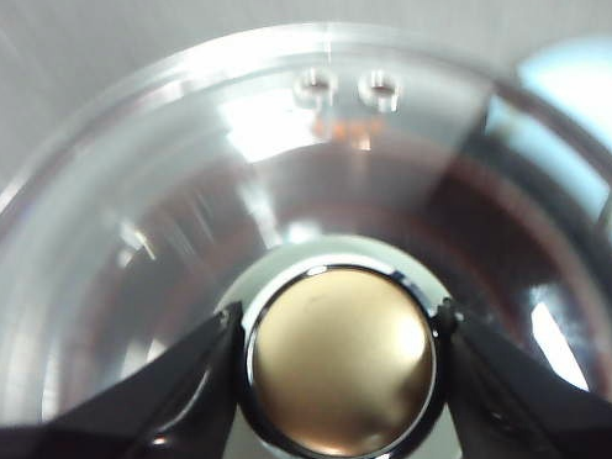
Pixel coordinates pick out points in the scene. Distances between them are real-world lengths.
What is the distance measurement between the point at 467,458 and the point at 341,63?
0.14m

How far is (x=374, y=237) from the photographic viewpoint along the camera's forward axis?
0.19 m

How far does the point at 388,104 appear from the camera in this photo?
0.644ft

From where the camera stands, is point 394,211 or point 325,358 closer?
point 325,358

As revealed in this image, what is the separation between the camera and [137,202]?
19.5 centimetres

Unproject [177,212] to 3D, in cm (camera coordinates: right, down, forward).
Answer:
(-4.4, -0.6, 19.7)

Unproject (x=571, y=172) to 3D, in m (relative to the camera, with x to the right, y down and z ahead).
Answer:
(0.088, -0.019, 0.181)

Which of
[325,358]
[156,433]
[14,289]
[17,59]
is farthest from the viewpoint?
[17,59]

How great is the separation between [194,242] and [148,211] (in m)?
0.02

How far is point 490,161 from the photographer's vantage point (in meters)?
0.19

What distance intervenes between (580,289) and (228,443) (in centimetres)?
11.8

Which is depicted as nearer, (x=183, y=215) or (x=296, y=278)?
(x=296, y=278)

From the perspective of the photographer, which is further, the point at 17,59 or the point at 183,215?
the point at 17,59

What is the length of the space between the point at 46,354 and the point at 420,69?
157 millimetres

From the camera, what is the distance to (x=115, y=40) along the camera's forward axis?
433mm

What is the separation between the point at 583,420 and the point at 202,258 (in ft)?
0.46

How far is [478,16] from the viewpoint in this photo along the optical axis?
1.403 ft

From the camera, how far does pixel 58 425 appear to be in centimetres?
7.7

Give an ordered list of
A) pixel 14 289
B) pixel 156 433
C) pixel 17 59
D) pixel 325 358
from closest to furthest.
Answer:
pixel 156 433 < pixel 325 358 < pixel 14 289 < pixel 17 59

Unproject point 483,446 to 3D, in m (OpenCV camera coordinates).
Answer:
(0.030, 0.037, 0.097)

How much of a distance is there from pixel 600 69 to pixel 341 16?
199mm

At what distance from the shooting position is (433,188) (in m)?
0.19

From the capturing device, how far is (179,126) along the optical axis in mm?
199
